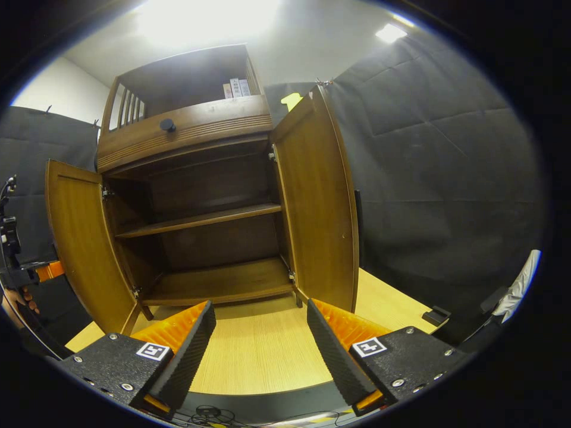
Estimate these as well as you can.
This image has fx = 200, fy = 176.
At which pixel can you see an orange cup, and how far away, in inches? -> I don't see the orange cup anywhere in the frame.
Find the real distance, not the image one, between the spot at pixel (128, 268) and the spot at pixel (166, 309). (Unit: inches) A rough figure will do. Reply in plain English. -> A straight line from the spot at pixel (128, 268) to the spot at pixel (166, 309) would be 10in long.
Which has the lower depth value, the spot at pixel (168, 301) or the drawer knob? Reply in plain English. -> In the comparison between the spot at pixel (168, 301) and the drawer knob, the closer to the camera is the drawer knob.
